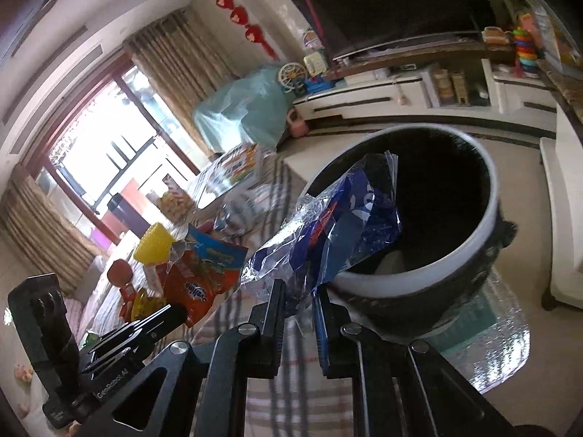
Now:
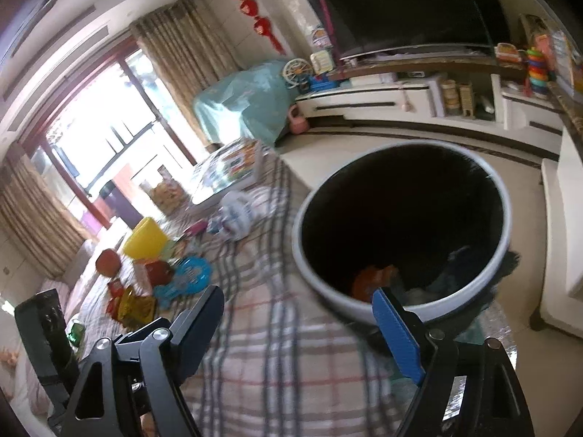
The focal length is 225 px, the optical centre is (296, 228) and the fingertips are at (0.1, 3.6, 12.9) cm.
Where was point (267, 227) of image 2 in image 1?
[269, 219]
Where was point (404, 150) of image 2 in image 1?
[394, 136]
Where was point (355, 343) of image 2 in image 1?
[358, 319]
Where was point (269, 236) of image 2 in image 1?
[270, 226]
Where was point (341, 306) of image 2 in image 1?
[342, 284]
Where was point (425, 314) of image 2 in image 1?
[419, 280]
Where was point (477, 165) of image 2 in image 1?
[463, 140]
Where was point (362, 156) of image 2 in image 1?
[354, 146]
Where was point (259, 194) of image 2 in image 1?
[261, 192]
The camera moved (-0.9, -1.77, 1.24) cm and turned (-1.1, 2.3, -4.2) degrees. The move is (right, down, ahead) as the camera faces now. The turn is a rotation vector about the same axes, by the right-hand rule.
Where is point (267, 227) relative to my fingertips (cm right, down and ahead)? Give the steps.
Match in image 1: (269, 219)
Lens distortion: small
Corrected for the turn = (269, 219) rotated by (1.1, -2.3, 4.2) degrees = (261, 212)
Parallax in y = 212 - 227 = -15 px
Pixels from centre = 212 - 228 = -16 px
Depth = (focal length * move down - pixels from centre * move ahead) / parallax = (225 * (-1.77) - (-16) * 1.24) / (-15) = (-398.25 - (-19.84)) / (-15) = -378.41 / (-15) = 25.2 cm
Right of the camera = (x - centre x) * depth / focal length = (267 - 296) * 25.2 / 225 = -3.2 cm
Down from the camera = (y - centre y) * depth / focal length = (227 - 228) * 25.2 / 225 = -0.1 cm
Offset = (right, down, depth) - fingertips = (-3.2, -0.1, 25.2) - (0.1, 3.6, 12.9) = (-3.3, -3.7, 12.3) cm
Would closing now pinch that exact spot? no
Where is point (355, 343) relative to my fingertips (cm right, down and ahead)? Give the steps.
Match in image 1: (358, 319)
Lens distortion: too large to triangulate
Depth by eye ~ 15.3 cm
Right of the camera ~ 4.6 cm
Down from the camera ~ 8.8 cm
Offset = (right, down, depth) - fingertips = (4.6, 8.8, 15.3) - (0.1, 3.6, 12.9) = (4.5, 5.2, 2.4) cm
Would closing now pinch that exact spot? no
